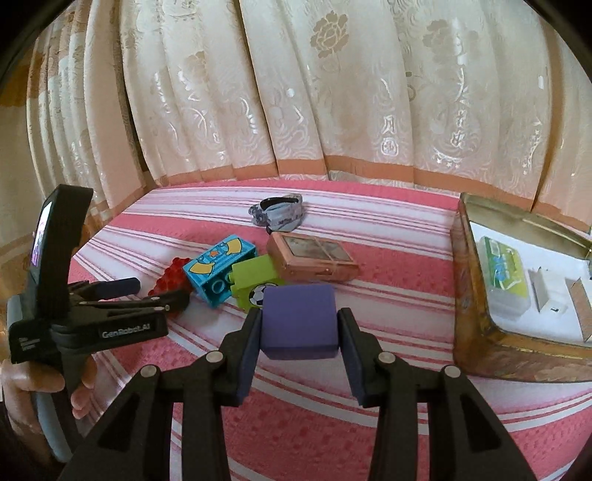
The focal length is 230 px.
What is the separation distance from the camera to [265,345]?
10.5cm

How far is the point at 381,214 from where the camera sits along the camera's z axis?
285mm

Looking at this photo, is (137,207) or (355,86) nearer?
(355,86)

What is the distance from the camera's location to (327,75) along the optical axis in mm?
282

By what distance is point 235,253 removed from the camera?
19.9 cm

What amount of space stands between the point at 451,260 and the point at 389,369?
0.19 meters

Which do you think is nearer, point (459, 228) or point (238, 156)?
point (459, 228)

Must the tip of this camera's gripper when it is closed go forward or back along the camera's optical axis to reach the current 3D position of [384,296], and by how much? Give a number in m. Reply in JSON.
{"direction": "forward", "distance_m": 0.054}

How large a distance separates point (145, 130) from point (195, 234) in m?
0.39

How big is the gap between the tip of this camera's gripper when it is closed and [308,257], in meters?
0.06

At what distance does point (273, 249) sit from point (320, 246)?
0.04 meters

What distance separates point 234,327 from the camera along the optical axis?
17.4 centimetres

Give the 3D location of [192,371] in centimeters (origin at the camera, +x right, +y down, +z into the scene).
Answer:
(-3.7, 4.1, 6.6)

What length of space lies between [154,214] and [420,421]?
49.4cm

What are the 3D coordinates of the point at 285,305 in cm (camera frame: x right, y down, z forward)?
(-0.7, 2.7, 11.8)

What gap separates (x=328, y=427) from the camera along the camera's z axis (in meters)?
0.11

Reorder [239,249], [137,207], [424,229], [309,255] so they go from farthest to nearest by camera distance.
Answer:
1. [137,207]
2. [424,229]
3. [239,249]
4. [309,255]

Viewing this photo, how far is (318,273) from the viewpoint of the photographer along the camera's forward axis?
0.18 metres

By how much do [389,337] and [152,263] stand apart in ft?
0.93

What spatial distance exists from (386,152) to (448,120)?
122mm

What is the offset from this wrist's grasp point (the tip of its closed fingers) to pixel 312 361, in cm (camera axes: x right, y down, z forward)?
(0.8, 3.8, 1.7)

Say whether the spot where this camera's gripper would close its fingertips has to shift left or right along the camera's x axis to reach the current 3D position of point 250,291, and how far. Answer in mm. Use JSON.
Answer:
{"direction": "left", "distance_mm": 38}

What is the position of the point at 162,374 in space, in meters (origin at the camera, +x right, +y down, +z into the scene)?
(-0.052, 0.046, 0.066)

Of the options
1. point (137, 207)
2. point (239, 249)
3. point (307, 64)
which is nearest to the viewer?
point (239, 249)

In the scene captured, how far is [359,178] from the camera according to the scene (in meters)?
0.38

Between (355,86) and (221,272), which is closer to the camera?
(221,272)

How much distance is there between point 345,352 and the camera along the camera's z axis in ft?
0.31
